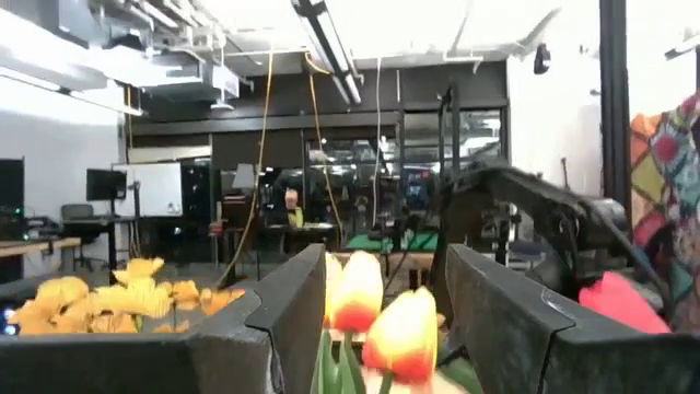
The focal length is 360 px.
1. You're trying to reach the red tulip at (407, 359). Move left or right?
right
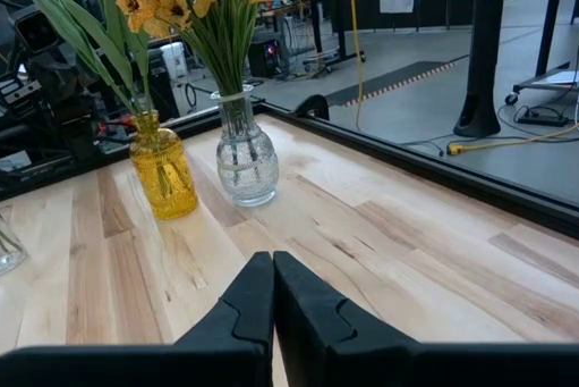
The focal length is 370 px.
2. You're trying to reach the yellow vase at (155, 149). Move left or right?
left
